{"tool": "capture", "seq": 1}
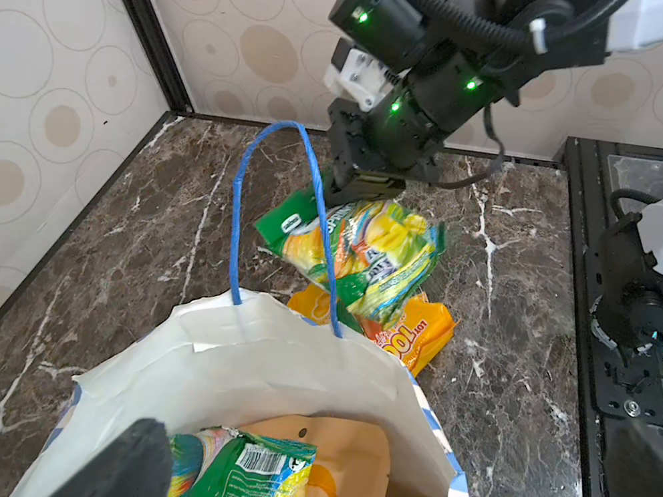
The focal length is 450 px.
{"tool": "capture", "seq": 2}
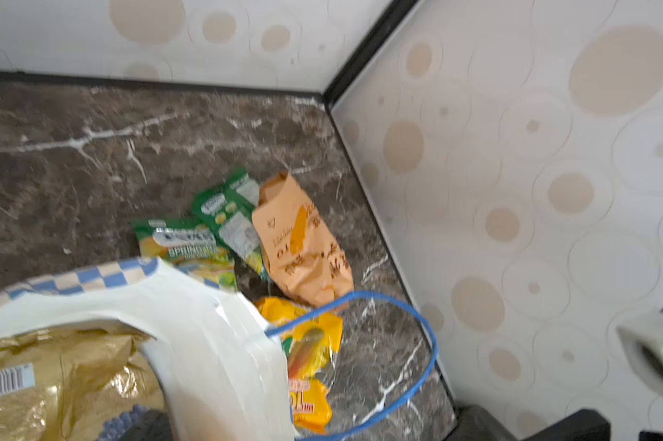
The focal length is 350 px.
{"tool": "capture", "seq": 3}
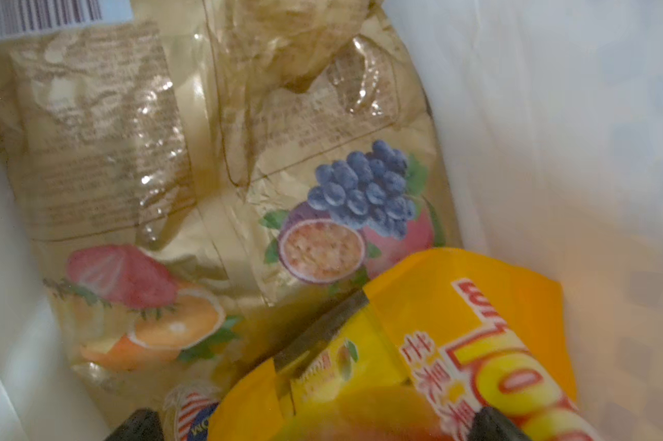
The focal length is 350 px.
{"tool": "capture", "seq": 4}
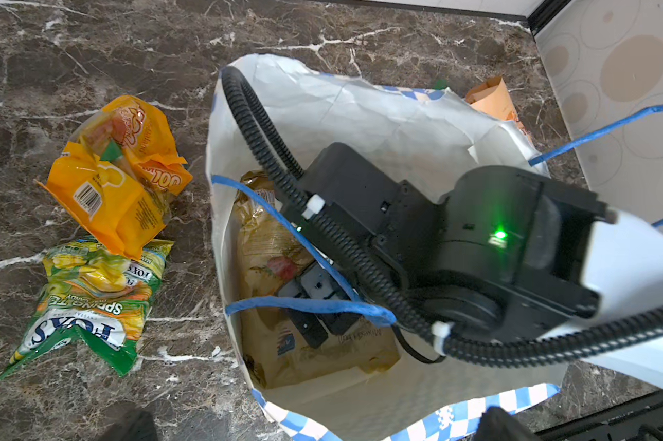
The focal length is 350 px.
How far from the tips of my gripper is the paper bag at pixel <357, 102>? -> I'd put it at 9.4 in.
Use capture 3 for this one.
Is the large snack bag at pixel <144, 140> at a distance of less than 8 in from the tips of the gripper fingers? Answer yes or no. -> yes
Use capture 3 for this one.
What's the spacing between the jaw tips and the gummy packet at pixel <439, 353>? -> I estimate 1.8 in.
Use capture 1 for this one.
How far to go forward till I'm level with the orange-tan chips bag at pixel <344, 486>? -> Approximately 5.2 in.
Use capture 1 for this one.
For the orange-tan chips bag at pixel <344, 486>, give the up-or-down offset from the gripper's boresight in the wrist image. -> Roughly 8.9 in down.
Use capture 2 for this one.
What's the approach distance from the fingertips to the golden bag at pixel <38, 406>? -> Close to 6.0 in.
